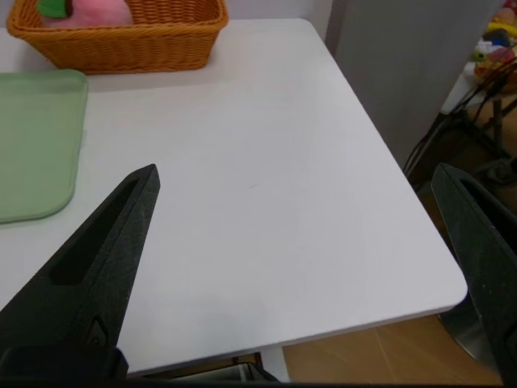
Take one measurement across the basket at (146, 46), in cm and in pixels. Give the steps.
Physical span ≈ 26.6 cm
Edges: (8, 31), (219, 31)
Apparent span = 219 − 8 = 211 px
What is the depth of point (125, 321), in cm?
32.3
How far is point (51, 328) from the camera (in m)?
0.06
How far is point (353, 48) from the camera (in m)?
1.00
